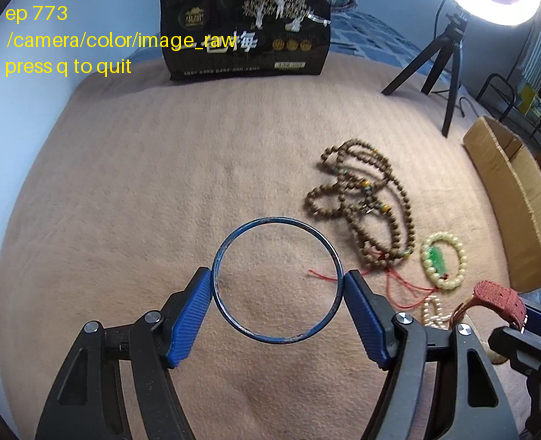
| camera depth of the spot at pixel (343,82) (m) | 0.293 |
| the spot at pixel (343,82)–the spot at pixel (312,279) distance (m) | 0.301 |
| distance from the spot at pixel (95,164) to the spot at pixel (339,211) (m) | 0.265 |
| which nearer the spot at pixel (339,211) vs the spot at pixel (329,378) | spot at pixel (329,378) |
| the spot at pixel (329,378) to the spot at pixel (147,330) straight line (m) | 0.123 |
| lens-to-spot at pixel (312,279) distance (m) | 0.157 |
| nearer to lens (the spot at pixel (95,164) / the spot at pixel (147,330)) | spot at pixel (147,330) |
